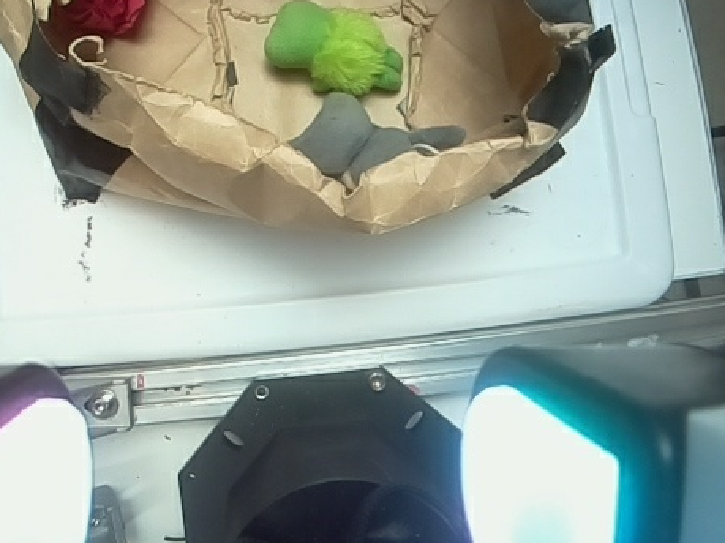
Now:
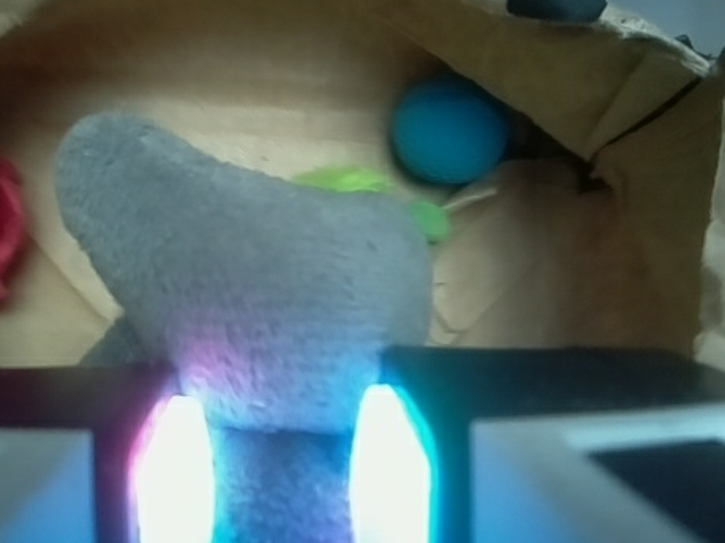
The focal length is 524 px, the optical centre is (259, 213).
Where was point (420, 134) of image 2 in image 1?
out of view
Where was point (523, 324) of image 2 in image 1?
[476, 4]
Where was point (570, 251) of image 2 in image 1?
out of view
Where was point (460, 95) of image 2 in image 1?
out of view
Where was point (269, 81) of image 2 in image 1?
out of view
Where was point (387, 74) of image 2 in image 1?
out of view
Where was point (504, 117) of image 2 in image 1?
out of view
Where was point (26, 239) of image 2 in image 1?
out of view
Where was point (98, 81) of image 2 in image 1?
out of view
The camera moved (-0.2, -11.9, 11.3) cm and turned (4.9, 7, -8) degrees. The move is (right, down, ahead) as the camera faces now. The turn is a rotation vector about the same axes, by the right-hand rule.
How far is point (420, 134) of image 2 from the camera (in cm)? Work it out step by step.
Match in image 1: out of view, so can't triangulate
Depth: about 18.5 cm
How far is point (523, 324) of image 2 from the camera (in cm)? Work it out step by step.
Match in image 1: (476, 4)
Lens distortion: small
Without the rotation = (476, 4) rotated by (-4.9, -7, 8) degrees = (421, 87)
Parallax in y = 87 - 324 = -237 px
Pixels from centre = 87 - 213 = -126 px
Depth = (focal length * move down - pixels from centre * move ahead) / parallax = (524 * (-11.9) - (-126) * 11.3) / (-237) = (-6235.6 - (-1423.8)) / (-237) = -4811.8 / (-237) = 20.3 cm
